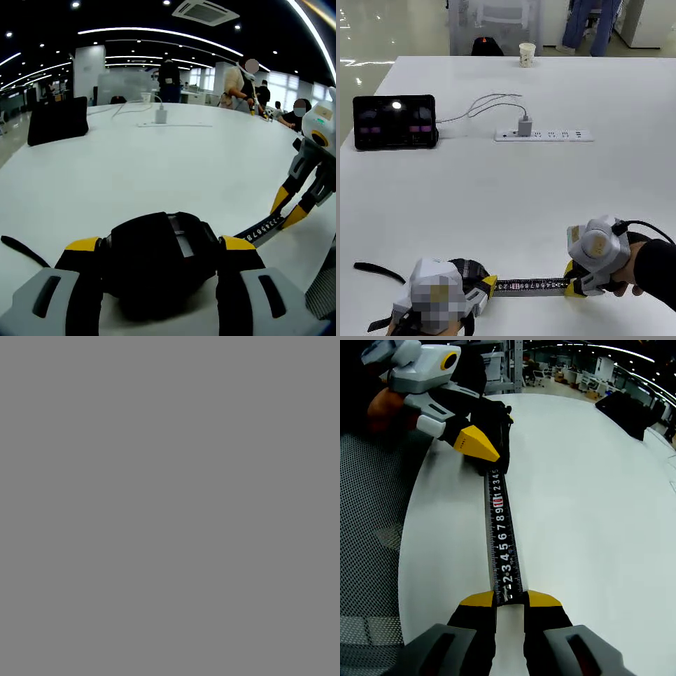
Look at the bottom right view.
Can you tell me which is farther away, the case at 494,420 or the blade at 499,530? The case
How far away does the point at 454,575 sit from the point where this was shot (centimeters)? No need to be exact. 13 cm
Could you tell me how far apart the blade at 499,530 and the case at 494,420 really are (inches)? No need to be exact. 5 in
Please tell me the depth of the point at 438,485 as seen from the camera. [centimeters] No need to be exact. 19 cm
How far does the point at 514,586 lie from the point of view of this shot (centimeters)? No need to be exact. 10 cm
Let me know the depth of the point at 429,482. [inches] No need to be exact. 8 in
